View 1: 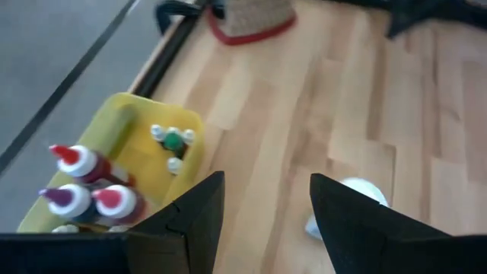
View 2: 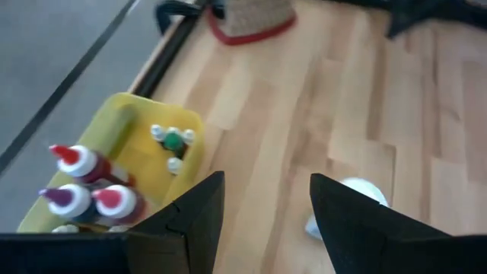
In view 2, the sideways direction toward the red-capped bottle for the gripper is left.
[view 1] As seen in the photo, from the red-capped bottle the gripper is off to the right.
